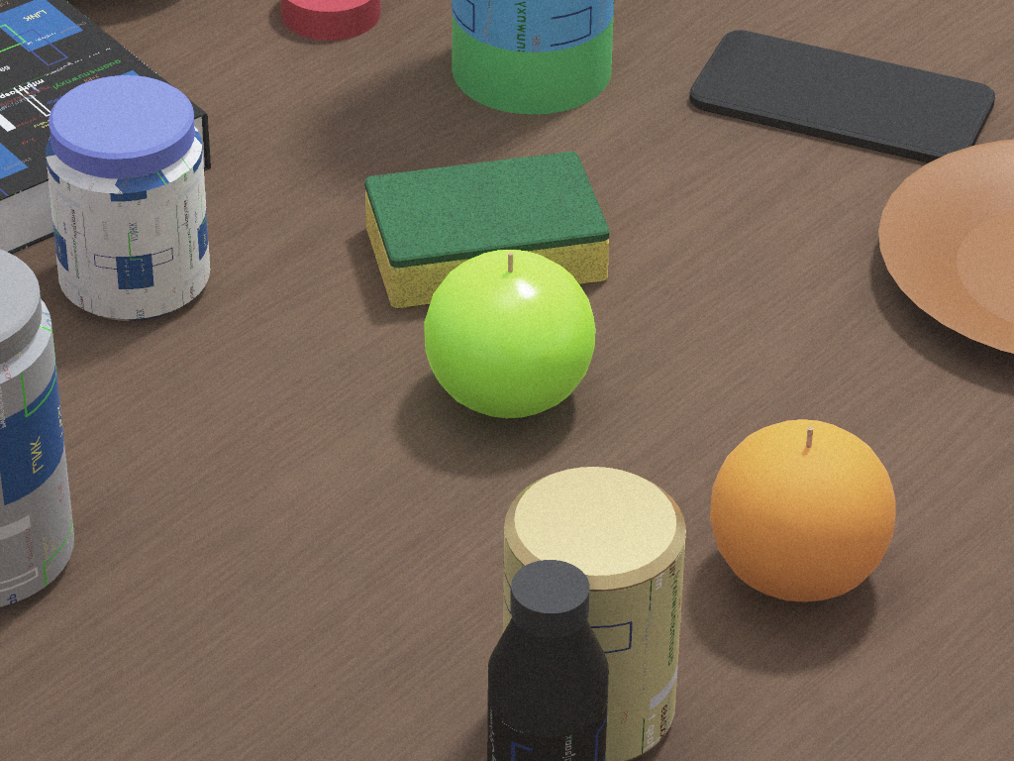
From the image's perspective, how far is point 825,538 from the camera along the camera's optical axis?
134.2cm

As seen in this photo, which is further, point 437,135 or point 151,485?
point 437,135

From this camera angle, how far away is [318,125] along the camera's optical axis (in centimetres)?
167.3

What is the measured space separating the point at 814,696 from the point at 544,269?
0.248 m

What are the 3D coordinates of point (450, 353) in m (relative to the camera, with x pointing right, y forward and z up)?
(-0.026, 1.449, 0.013)

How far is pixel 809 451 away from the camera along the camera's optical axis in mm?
1355

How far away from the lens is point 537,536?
1260 mm

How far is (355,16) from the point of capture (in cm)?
173.2

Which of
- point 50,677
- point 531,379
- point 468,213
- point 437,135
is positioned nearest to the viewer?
point 50,677

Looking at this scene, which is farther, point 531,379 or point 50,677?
point 531,379

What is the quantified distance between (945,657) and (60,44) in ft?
1.989

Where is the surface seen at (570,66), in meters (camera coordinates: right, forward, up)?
(0.034, 1.670, 0.168)

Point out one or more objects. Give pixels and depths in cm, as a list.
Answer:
- bottle [548, 672]: 119.3 cm
- sponge [483, 219]: 155.5 cm

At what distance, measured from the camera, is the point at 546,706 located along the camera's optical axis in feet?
3.930

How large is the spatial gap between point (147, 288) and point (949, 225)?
1.346 ft

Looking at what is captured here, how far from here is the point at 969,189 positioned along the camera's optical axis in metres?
1.614

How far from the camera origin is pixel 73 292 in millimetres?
1537

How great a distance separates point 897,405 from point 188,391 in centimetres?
34.1
